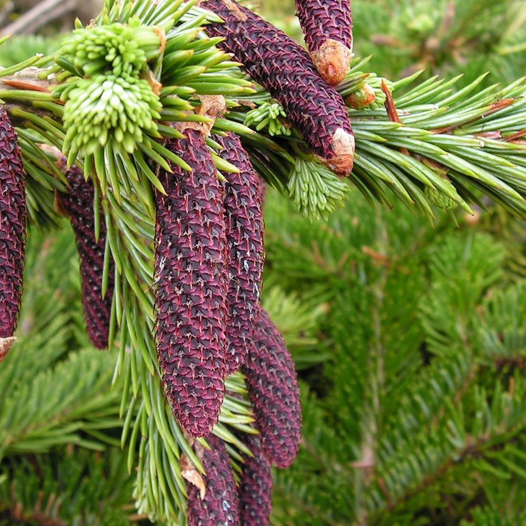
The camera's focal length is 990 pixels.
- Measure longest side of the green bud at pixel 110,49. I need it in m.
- Roughly 0.021 m
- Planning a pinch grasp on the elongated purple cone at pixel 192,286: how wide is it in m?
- Roughly 0.016 m
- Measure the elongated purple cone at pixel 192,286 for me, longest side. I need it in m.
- Roughly 0.065 m
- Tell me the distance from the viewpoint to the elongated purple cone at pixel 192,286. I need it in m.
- Roughly 0.209 m
